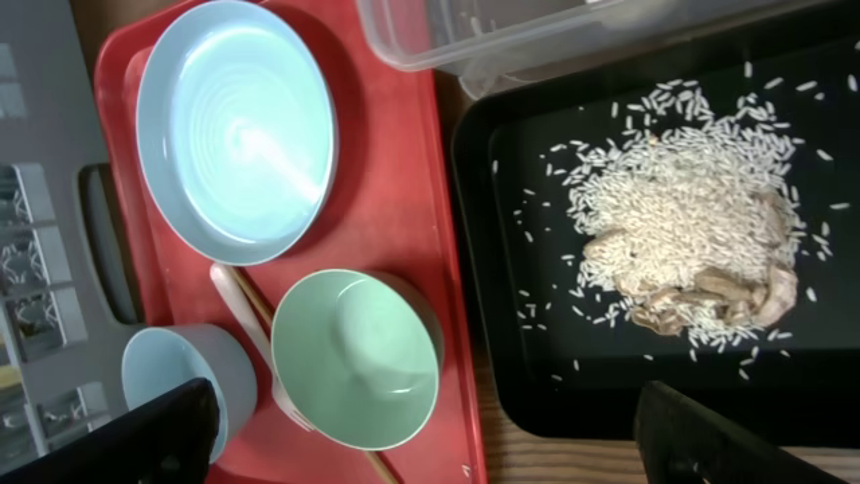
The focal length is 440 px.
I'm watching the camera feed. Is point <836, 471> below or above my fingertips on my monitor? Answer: below
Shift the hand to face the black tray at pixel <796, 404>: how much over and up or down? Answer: right 18.7cm, then down 9.5cm
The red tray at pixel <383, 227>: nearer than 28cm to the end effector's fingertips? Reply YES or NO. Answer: YES
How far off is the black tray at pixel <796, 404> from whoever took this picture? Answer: around 21.9cm
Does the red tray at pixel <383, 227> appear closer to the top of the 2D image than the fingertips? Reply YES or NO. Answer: YES
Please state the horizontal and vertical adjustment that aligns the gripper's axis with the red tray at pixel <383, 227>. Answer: left 3.0cm, then down 4.5cm
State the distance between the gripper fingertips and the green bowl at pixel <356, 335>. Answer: around 23.2cm
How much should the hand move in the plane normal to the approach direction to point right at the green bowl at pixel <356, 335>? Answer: left 5.2cm, then down 12.4cm
